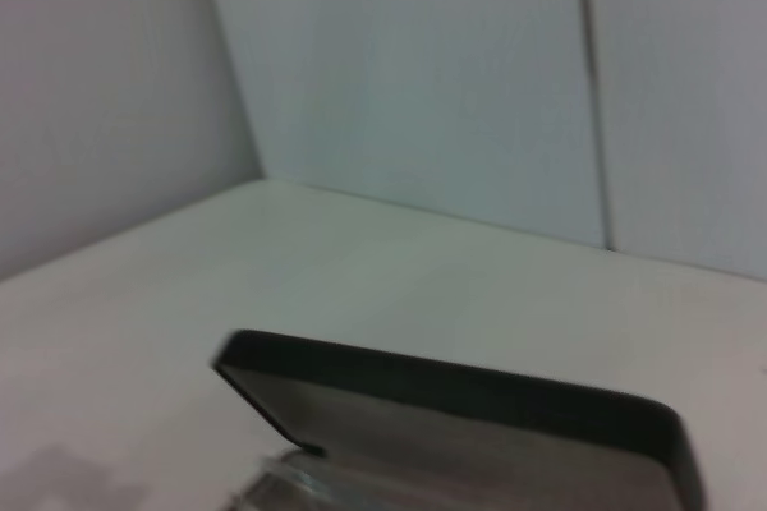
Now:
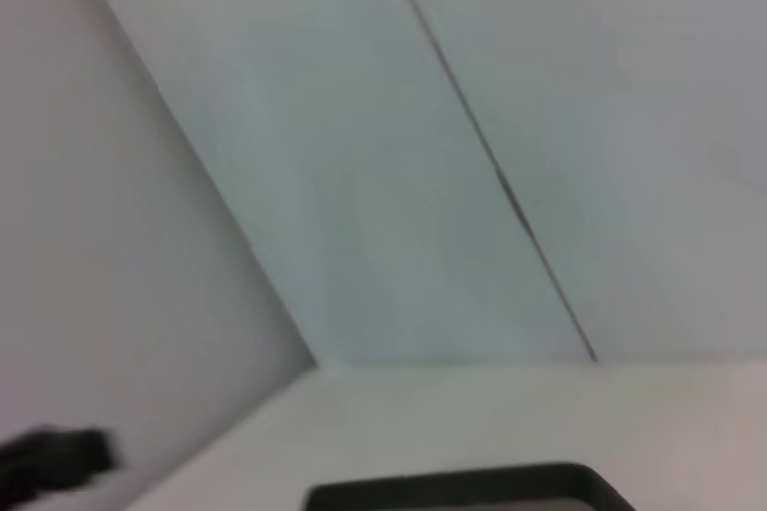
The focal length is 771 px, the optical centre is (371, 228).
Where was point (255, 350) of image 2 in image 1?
[196, 142]
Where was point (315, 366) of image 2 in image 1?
[262, 176]
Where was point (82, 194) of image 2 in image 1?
out of view
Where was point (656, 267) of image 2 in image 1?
[748, 155]
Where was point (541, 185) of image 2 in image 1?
[630, 10]
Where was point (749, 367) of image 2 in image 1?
out of view
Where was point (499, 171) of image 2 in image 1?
out of view
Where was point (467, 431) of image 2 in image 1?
[434, 296]
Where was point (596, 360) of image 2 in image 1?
[612, 252]
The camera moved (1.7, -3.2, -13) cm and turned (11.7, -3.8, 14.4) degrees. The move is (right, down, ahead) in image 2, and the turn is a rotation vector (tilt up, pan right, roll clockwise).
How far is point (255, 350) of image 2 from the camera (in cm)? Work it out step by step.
Match in image 1: (196, 142)
Lens distortion: small
With the camera's turn undone = (196, 142) rotated by (-11.7, 3.8, -14.4) degrees = (252, 338)
Parallax in y = 338 - 350 = -12 px
Pixels from centre = 338 - 228 = 110 px
Depth = (focal length * move down - pixels from centre * move ahead) / parallax = (771 * (-3.2) - 110 * (-13)) / (-12) = (-2467.2 - (-1430)) / (-12) = -1037.2 / (-12) = 86.4 cm
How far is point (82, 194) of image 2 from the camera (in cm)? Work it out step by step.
Match in image 1: out of view, so can't triangulate
Depth ≈ 78.5 cm
